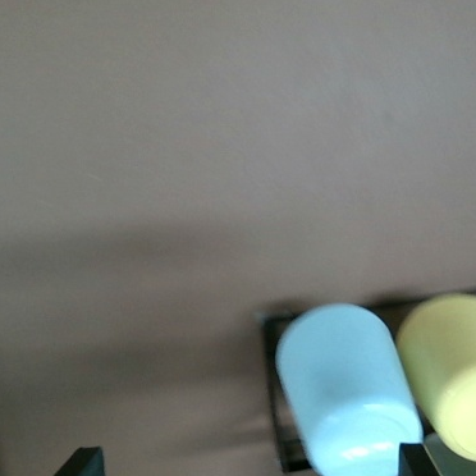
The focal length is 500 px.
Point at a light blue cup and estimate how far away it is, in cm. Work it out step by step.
Pixel: (346, 396)
Opposite edges: (292, 416), (405, 377)
Size in the image = sqrt((405 - 292)^2 + (416 - 377)^2) = 120 px
Actual size: about 6.5 cm
Depth = focal length * actual size / size in the image = 500 * 6.5 / 120 = 27.1 cm
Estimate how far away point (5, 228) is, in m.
0.355
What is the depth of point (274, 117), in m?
0.363
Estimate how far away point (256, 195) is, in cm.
37.3
